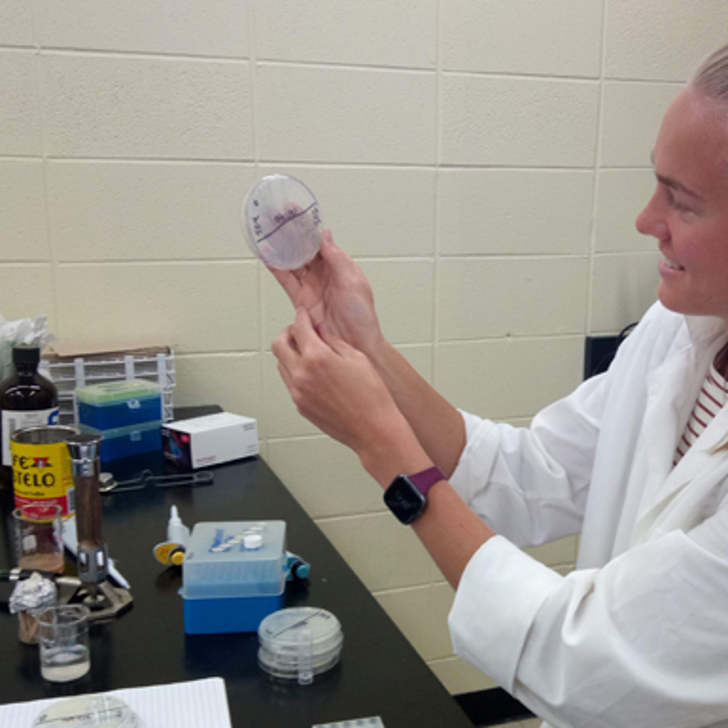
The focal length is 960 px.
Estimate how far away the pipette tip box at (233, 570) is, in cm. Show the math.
Opposite edges: (235, 521), (235, 633)
Real span ≈ 14.8 cm
Span in the image = 633 - 521 = 112 px
Depth = focal length · real span / span in the image = 960 · 14.8 / 112 = 126.9 cm
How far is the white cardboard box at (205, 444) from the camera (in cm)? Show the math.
Opposite edges: (162, 450), (258, 431)
Real span ≈ 20.3 cm
Span in the image = √((258 - 162)² + (450 - 431)²) = 98 px
Depth = focal length · real span / span in the image = 960 · 20.3 / 98 = 198.9 cm
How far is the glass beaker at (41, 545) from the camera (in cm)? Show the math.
Opposite edges: (38, 506), (38, 572)
Real span ≈ 9.9 cm
Span in the image = 572 - 506 = 66 px
Depth = focal length · real span / span in the image = 960 · 9.9 / 66 = 144.0 cm
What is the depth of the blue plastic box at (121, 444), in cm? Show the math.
Opposite edges: (79, 427), (162, 423)
Real span ≈ 17.3 cm
Span in the image = √((162 - 79)² + (427 - 423)²) = 83 px
Depth = focal length · real span / span in the image = 960 · 17.3 / 83 = 200.1 cm
